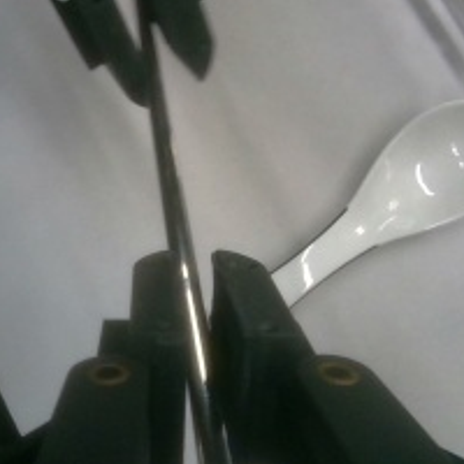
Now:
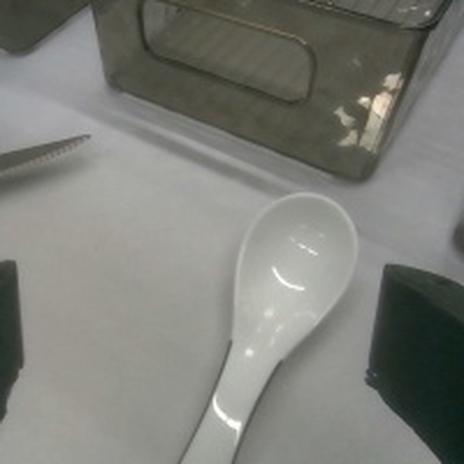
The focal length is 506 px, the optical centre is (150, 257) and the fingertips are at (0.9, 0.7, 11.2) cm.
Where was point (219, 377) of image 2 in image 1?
[321, 233]
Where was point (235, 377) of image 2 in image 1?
[332, 243]
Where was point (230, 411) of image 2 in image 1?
[311, 268]
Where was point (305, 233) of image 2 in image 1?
out of view
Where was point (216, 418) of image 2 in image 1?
[300, 265]
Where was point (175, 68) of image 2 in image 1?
out of view
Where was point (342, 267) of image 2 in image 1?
out of view
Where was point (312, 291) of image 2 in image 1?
[438, 200]
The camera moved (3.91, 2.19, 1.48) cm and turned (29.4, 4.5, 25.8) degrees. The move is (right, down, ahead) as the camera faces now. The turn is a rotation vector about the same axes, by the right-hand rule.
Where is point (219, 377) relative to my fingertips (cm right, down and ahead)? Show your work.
Match in image 1: (321, 233)
Lens distortion: small
Without the rotation = (321, 233) rotated by (-29.4, -4.5, -25.8) degrees = (321, 427)
Parallax in x = 321 - 219 = 102 px
Pixels from centre = 321 - 150 = 171 px
Depth = (focal length * move right - pixels from centre * move ahead) / parallax = (506 * 3.91 - 171 * 1.48) / 102 = (1978.46 - 253.08) / 102 = 1725.38 / 102 = 16.9 cm
Right of the camera = (x - centre x) * depth / focal length = (219 - 150) * 16.9 / 506 = 2.3 cm
Down from the camera = (y - centre y) * depth / focal length = (377 - 257) * 16.9 / 506 = 4.0 cm
Offset = (right, down, depth) - fingertips = (2.3, 4.0, 16.9) - (0.9, 0.7, 11.2) = (1.4, 3.3, 5.7) cm
Would closing now pinch that exact spot? no
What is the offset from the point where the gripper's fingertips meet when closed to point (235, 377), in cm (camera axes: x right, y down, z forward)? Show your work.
Match in image 1: (332, 243)
Lens distortion: small
Without the rotation = (332, 243) rotated by (-29.4, -4.5, -25.8) degrees = (337, 431)
Parallax in x = 337 - 235 = 102 px
Pixels from centre = 337 - 150 = 187 px
Depth = (focal length * move right - pixels from centre * move ahead) / parallax = (506 * 3.91 - 187 * 1.48) / 102 = (1978.46 - 276.76) / 102 = 1701.7 / 102 = 16.7 cm
Right of the camera = (x - centre x) * depth / focal length = (235 - 150) * 16.7 / 506 = 2.8 cm
Down from the camera = (y - centre y) * depth / focal length = (377 - 257) * 16.7 / 506 = 4.0 cm
Offset = (right, down, depth) - fingertips = (2.8, 4.0, 16.7) - (0.9, 0.7, 11.2) = (1.9, 3.3, 5.5) cm
Would closing now pinch that exact spot? no
